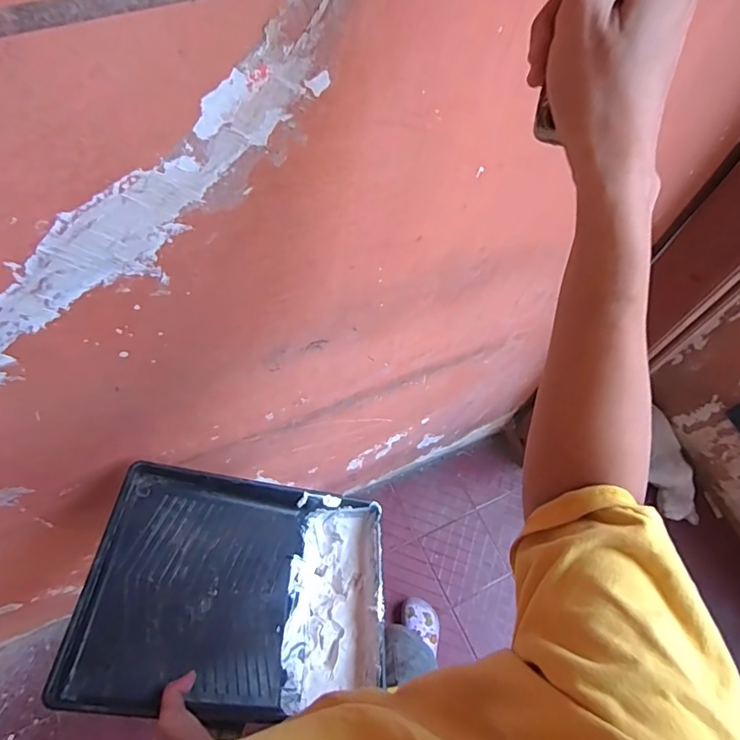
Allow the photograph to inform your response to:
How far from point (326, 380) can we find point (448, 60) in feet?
1.468

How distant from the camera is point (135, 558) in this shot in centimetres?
59.2

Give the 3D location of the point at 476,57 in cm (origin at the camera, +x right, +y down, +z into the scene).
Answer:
(8.0, -23.4, 36.9)

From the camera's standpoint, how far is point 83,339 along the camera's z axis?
436mm

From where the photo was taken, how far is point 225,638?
0.572 meters

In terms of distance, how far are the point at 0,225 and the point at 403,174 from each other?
12.05 inches

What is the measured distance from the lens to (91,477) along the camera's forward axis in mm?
666

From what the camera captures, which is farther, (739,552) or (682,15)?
(739,552)

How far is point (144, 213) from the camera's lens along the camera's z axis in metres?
0.358

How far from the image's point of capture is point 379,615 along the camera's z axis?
611 mm

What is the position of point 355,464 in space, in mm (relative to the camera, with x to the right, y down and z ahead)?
(-36, 225, 1164)

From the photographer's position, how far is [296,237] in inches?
17.32

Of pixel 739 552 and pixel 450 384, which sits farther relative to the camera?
pixel 739 552

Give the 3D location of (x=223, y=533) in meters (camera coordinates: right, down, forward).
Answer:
(-0.197, 0.220, 0.653)

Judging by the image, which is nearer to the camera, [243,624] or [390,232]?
[390,232]

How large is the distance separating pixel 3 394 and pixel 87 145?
0.277m

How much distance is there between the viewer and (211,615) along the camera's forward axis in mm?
585

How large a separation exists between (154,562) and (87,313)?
1.118ft

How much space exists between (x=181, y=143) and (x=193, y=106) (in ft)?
0.088

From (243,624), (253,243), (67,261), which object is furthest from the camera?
(243,624)

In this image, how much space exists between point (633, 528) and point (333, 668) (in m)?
0.485

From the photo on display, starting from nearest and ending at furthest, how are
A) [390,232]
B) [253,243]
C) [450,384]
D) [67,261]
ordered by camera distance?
1. [67,261]
2. [253,243]
3. [390,232]
4. [450,384]

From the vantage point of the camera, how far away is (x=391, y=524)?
137.8cm
